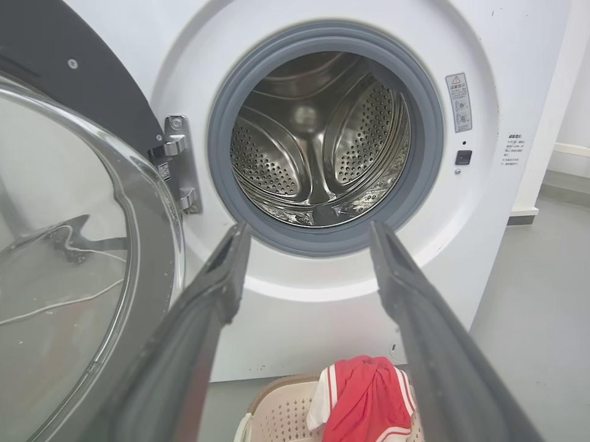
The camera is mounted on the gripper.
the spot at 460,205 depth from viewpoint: 0.469 m
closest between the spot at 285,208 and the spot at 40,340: the spot at 40,340
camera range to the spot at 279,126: 0.763 m
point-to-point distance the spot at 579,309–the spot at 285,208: 0.866 m
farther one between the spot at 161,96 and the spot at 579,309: the spot at 579,309
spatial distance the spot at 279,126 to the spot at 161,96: 0.410 m
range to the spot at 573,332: 0.706 m
